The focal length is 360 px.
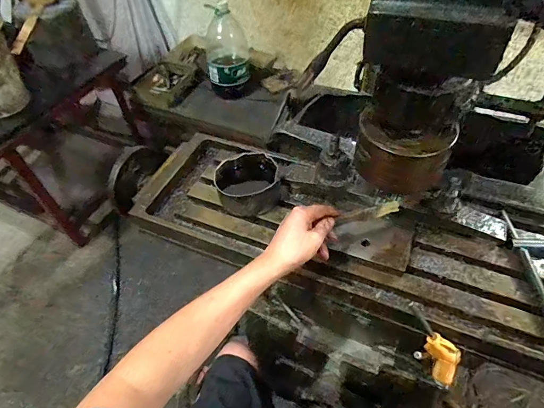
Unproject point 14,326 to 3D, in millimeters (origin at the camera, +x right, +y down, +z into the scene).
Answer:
(-1005, 479, 1409)

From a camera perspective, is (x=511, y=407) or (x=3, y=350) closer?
(x=511, y=407)

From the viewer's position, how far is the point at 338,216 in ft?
1.677

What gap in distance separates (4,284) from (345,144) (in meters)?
1.635

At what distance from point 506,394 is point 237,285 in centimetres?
117.2

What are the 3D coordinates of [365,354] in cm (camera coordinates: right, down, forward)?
(16.3, 26.2, 63.2)

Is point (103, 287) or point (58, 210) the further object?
point (58, 210)

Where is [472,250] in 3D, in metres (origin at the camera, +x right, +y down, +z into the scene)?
(0.310, 0.072, 0.561)

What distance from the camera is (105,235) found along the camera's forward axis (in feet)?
5.514

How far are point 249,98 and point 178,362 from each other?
1.440m

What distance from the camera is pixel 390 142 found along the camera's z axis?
1.564ft

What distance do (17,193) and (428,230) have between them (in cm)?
194.3

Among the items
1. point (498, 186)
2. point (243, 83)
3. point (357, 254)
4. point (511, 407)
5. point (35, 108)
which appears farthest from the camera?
point (243, 83)

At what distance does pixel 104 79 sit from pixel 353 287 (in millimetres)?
1420

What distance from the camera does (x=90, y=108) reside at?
224.5 centimetres

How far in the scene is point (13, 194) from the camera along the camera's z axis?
5.860ft

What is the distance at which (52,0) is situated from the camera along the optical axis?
128.9cm

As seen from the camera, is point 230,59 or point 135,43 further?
point 135,43

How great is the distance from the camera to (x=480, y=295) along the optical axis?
0.523 m

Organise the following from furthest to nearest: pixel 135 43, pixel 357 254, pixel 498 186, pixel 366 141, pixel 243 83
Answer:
1. pixel 135 43
2. pixel 243 83
3. pixel 498 186
4. pixel 357 254
5. pixel 366 141

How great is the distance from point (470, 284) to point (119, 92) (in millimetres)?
1654

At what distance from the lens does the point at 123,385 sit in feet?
1.120

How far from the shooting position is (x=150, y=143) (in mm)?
1674
